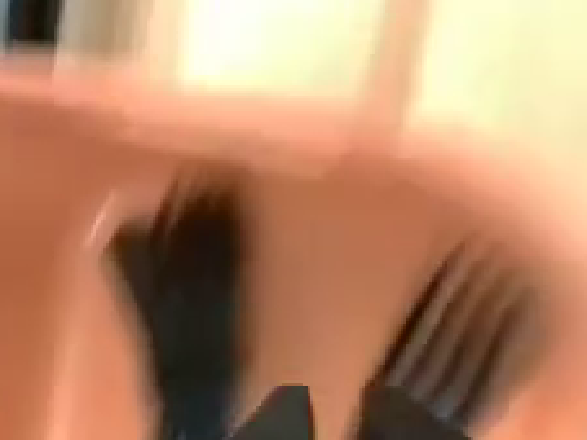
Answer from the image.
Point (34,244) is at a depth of 0.203 m.
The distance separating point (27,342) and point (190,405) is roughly 0.046 m.
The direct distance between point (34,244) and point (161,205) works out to 0.033 m.
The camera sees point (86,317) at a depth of 0.213 m.
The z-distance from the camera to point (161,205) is 0.201 m.
